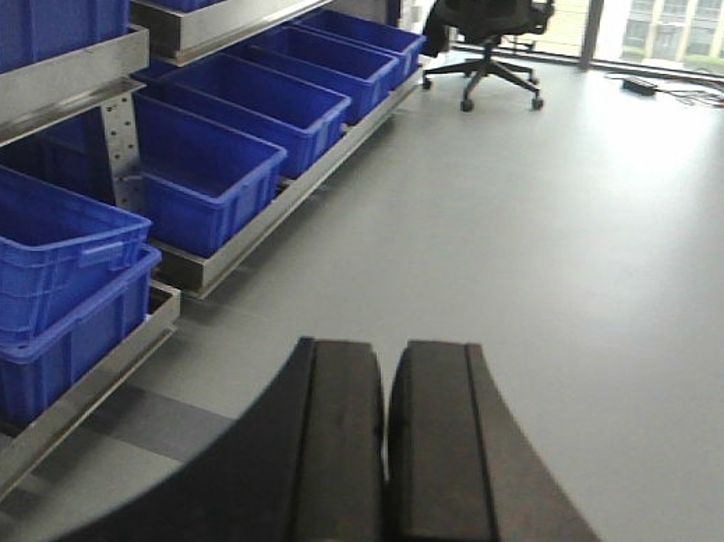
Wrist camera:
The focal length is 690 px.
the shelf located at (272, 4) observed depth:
1.63 m
